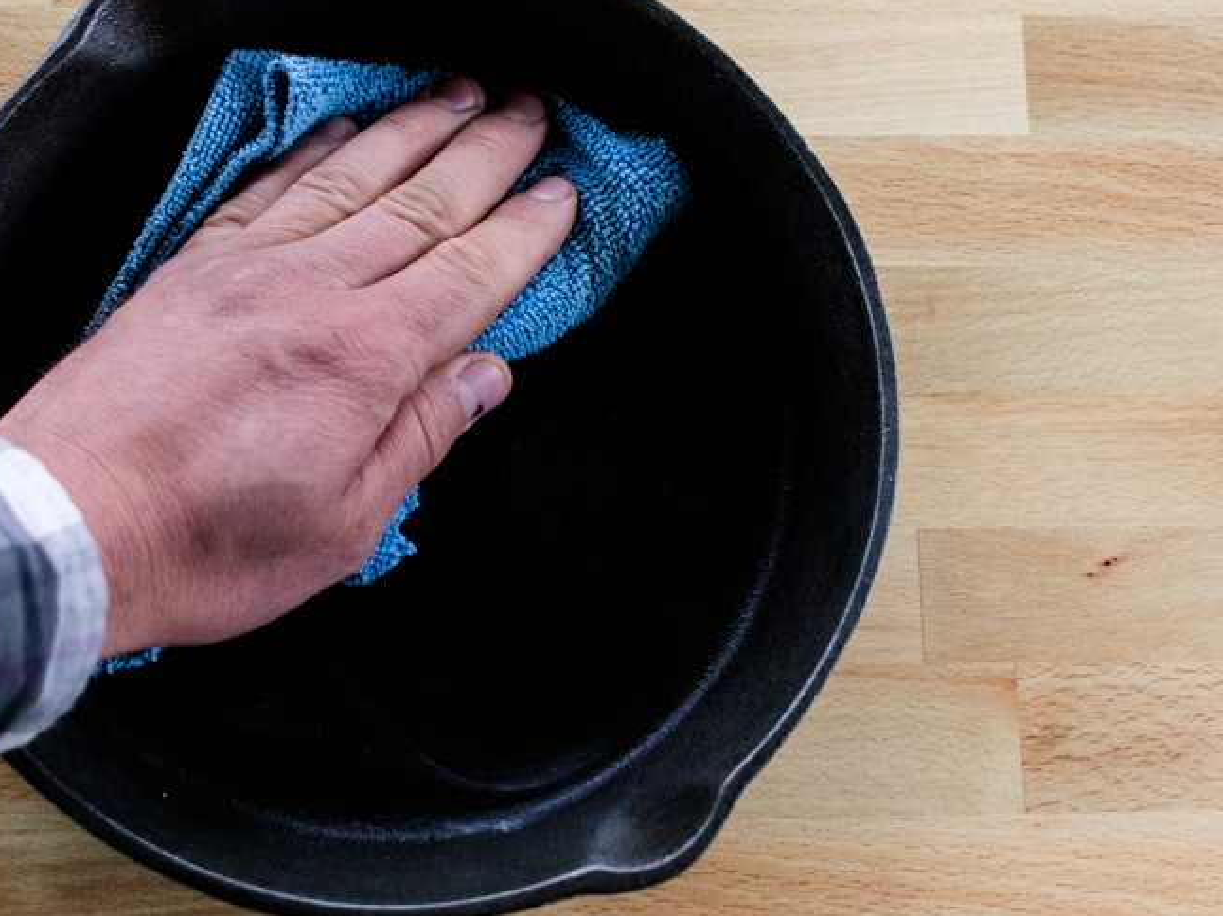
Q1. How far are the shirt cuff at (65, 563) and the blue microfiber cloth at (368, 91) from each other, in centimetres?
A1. Roughly 22.2 cm in a straight line.

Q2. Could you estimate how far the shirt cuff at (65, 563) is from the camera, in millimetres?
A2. Somewhere near 498 mm.

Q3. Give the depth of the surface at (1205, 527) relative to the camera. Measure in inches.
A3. The surface at (1205, 527) sits about 28.8 in away.

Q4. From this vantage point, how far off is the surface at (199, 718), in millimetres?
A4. Approximately 658 mm.

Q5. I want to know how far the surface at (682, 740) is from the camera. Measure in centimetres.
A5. Maybe 64.0 cm.

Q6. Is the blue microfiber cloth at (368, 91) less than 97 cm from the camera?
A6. yep

